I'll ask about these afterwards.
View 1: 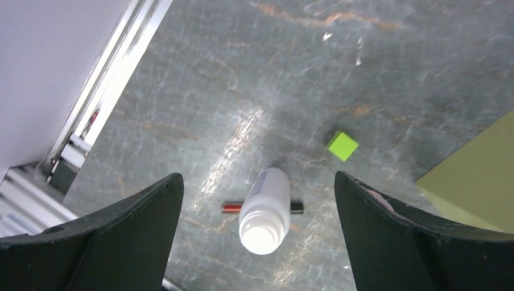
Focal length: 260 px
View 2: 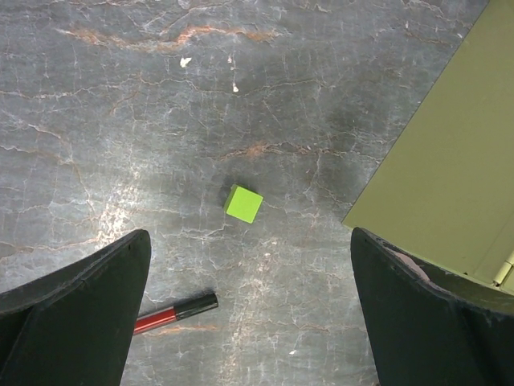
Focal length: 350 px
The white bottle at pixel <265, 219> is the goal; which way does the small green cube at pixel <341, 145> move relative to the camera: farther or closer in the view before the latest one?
closer
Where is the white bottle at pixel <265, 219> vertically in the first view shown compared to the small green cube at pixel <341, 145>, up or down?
down
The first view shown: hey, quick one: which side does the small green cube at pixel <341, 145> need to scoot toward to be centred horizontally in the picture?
left
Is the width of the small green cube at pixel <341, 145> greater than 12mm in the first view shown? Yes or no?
yes
